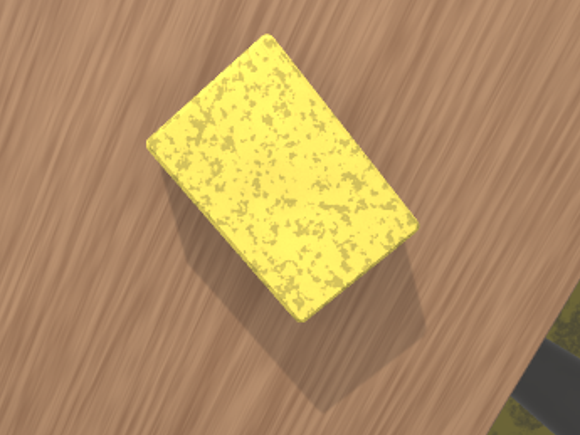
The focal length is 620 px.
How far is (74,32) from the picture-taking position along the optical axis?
304mm

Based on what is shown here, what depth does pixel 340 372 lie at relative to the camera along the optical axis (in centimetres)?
34.2

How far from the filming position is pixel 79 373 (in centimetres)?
32.5

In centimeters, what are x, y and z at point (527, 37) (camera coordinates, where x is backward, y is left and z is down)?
(-33.1, -11.4, -8.6)

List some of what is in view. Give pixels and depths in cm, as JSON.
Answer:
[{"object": "sponge", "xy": [283, 180], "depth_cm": 28.8}]

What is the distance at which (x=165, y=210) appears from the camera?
32.0 centimetres

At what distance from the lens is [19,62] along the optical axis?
0.991 feet

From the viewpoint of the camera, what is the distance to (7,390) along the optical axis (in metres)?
0.321

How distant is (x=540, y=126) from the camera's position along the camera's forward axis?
33.8 cm

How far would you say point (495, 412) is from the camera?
1.167 feet
